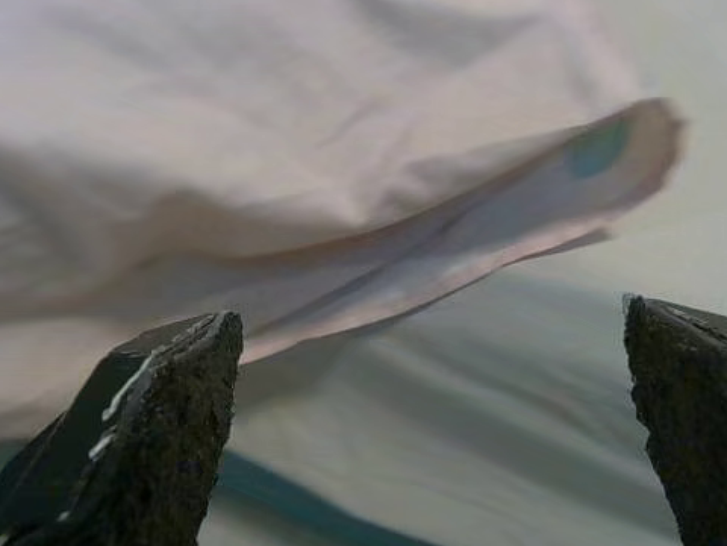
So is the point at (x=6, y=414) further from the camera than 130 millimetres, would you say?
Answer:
yes
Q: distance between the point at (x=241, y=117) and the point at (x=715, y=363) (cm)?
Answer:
approx. 17 centimetres
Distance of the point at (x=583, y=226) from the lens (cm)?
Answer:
approx. 26 centimetres
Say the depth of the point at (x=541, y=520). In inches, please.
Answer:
approx. 14 inches
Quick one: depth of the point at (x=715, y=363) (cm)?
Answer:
approx. 8 centimetres
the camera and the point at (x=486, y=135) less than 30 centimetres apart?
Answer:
yes
